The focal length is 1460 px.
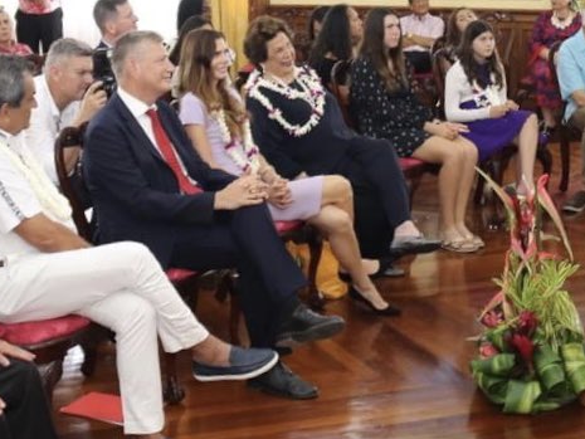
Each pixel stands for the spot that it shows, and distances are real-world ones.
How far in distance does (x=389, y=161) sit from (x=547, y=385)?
66.3 inches

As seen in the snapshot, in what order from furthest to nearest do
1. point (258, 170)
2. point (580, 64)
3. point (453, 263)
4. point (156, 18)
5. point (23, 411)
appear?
point (156, 18) → point (580, 64) → point (453, 263) → point (258, 170) → point (23, 411)

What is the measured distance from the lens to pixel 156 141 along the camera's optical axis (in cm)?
461

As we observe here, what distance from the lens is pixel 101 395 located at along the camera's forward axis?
14.7ft

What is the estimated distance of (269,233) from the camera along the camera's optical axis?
15.2 feet

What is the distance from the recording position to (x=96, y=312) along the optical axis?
391 cm

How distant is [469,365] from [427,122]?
80.1 inches

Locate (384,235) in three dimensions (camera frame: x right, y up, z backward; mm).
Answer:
(366, -65, -5818)

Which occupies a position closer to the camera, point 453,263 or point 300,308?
point 300,308

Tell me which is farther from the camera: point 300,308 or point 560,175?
point 560,175

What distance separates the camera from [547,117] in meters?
8.02

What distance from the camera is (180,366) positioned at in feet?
15.6

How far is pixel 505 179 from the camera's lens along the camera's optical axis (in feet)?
26.4

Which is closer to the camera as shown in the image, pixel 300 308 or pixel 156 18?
pixel 300 308

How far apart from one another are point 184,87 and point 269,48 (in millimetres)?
513

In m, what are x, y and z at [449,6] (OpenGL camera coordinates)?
(1.08, 1.45, -9.92)

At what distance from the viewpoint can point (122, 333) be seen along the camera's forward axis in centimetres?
388

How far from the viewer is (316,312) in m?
5.34

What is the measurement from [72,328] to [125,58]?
3.20ft

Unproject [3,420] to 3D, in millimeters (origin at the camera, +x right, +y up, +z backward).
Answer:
(-629, -437, -3183)

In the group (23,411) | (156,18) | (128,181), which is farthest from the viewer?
(156,18)

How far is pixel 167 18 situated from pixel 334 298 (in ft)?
19.7

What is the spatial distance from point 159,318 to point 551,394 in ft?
3.94
